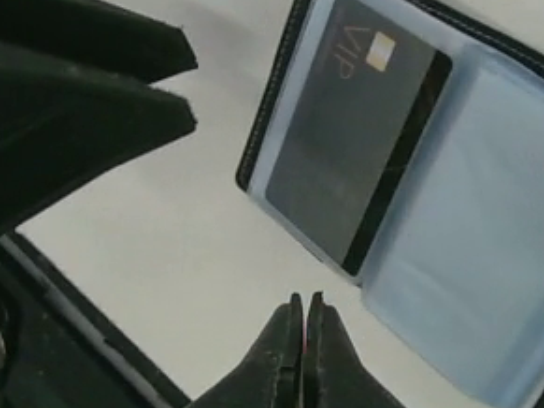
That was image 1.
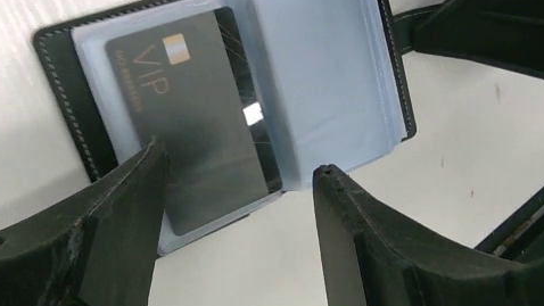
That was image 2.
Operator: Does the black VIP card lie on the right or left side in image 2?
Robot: Left.
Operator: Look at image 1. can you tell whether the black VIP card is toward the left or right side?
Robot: Right.
